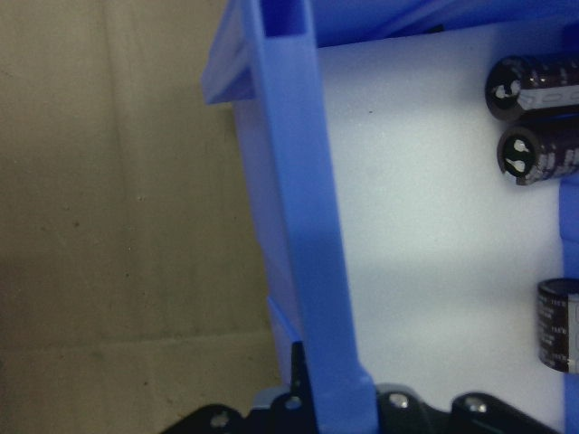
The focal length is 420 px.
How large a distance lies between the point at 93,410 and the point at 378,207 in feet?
0.713

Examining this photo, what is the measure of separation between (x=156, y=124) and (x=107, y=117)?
0.026 metres

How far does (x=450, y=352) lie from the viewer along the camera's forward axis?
0.266 meters

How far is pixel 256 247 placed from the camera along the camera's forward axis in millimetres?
254

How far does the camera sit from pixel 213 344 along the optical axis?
0.263m

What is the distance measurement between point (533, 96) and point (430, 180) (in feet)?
0.218

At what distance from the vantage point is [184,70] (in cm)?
23.0

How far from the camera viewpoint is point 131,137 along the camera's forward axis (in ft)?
0.765

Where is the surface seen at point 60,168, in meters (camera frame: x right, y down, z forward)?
(-0.129, -0.027, 0.232)

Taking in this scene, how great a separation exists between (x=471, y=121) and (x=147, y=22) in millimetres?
187

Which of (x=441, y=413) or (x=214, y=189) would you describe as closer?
(x=441, y=413)

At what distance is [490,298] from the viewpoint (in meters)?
0.264

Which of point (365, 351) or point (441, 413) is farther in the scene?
point (365, 351)

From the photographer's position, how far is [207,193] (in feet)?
0.802

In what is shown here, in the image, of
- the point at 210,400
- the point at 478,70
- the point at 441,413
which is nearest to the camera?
the point at 441,413

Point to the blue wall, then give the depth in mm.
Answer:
[307,235], 91 mm

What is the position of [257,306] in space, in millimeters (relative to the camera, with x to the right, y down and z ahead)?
(-22, 57, 262)

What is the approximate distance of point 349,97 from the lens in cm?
22.8
